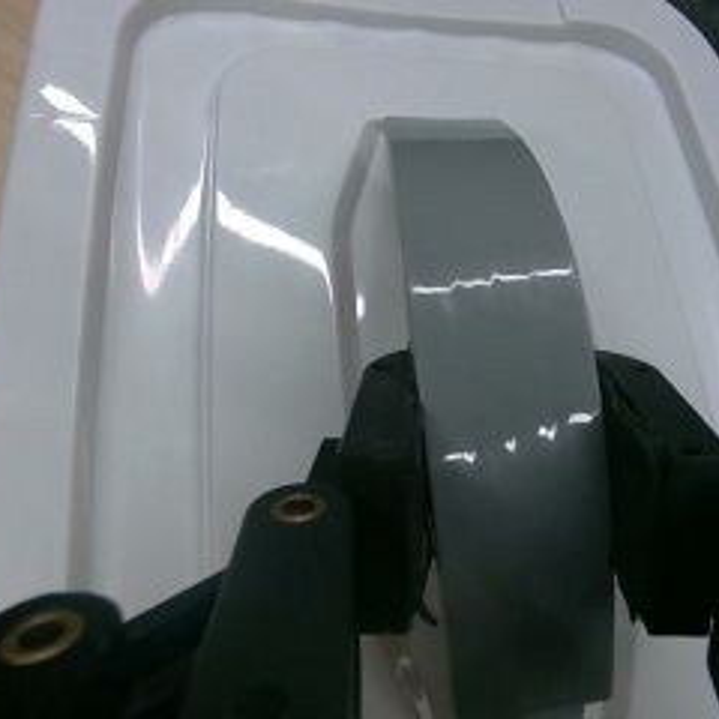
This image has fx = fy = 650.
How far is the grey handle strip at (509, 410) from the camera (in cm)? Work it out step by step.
Real size: about 2.4 cm
Opposite edges: (426, 421), (598, 400)
Apparent size = sqrt((598 - 426)^2 + (421 - 400)^2) = 173 px
Distance = focal length * real size / apparent size = 650 * 2.4 / 173 = 9.0 cm
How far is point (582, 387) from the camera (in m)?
0.09
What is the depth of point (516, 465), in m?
0.09
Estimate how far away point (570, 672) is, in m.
0.09
